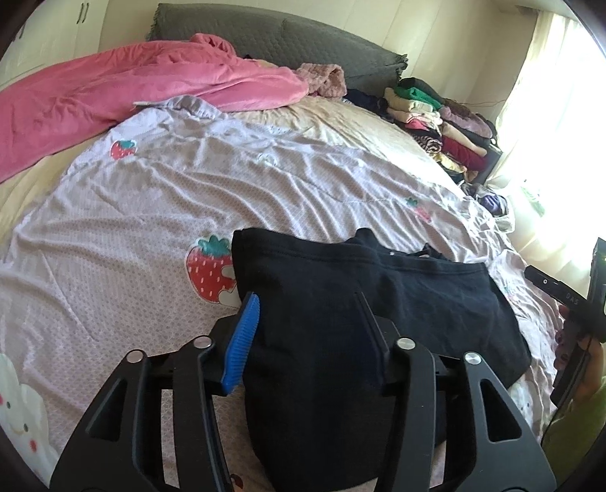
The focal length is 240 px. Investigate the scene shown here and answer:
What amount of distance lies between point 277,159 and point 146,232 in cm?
24.2

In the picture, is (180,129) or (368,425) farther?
(180,129)

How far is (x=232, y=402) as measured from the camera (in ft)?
0.430

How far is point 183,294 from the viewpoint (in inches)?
6.99

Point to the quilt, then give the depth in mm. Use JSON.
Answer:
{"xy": [188, 196], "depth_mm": 260}

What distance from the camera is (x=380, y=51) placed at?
1.399m

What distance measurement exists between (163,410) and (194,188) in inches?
9.85

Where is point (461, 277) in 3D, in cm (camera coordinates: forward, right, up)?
(30.7, 24.8, -5.1)

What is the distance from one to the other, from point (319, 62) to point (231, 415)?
6.586 feet

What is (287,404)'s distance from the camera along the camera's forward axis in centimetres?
12.8

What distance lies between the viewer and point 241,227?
0.810ft

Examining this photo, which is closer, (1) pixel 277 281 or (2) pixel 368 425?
(2) pixel 368 425

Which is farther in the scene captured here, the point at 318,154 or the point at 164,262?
the point at 318,154

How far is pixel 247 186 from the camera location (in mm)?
297

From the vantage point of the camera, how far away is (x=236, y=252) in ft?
0.645

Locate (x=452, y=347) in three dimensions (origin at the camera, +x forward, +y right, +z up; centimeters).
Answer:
(20.0, 16.2, -11.1)

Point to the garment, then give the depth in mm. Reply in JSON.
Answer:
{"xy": [341, 303], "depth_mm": 193}

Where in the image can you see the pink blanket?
(112,93)

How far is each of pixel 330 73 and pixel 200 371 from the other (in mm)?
1755

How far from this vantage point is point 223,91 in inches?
22.21
